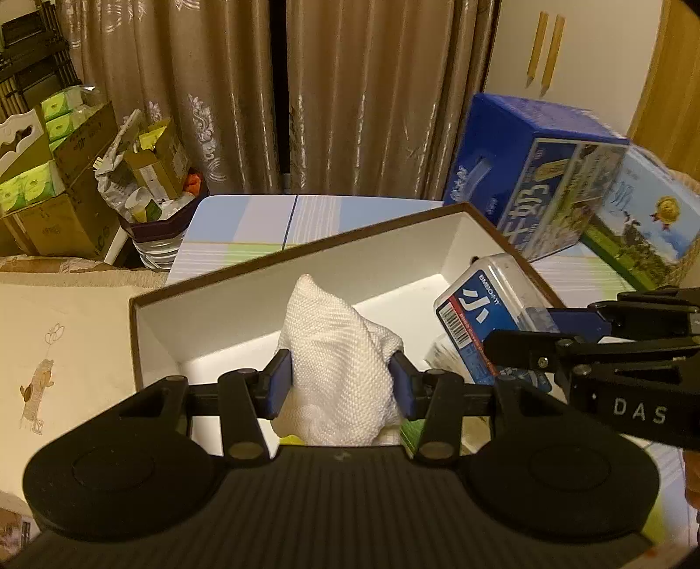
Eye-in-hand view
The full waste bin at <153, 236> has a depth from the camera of 833 mm.
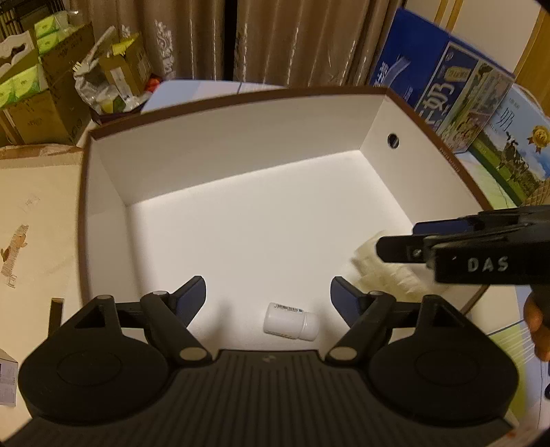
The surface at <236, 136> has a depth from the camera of 235 mm.
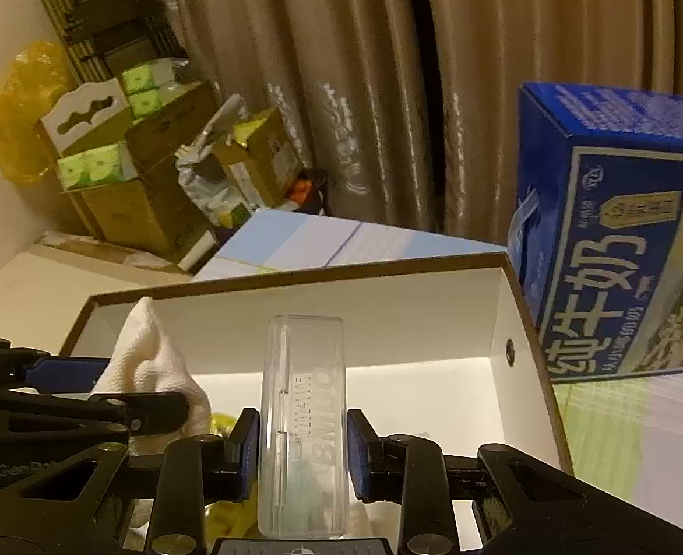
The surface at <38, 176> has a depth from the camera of 1158 mm.
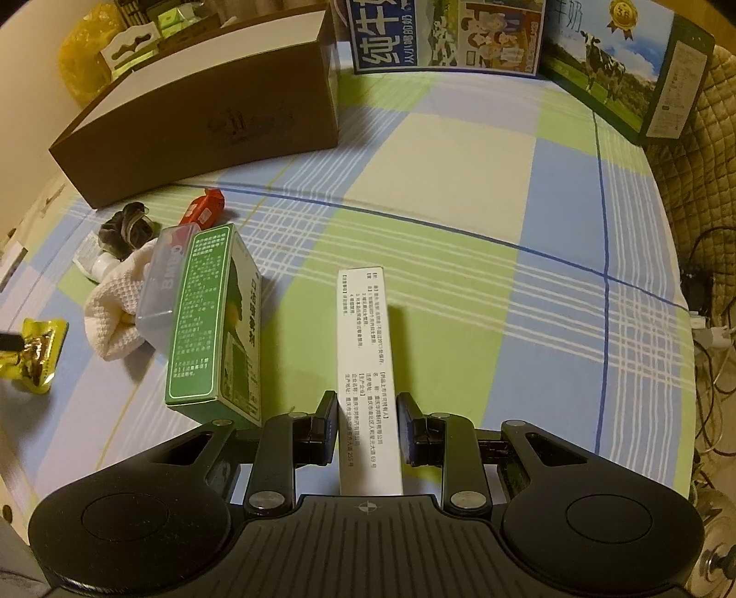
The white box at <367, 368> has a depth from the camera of 136 mm.
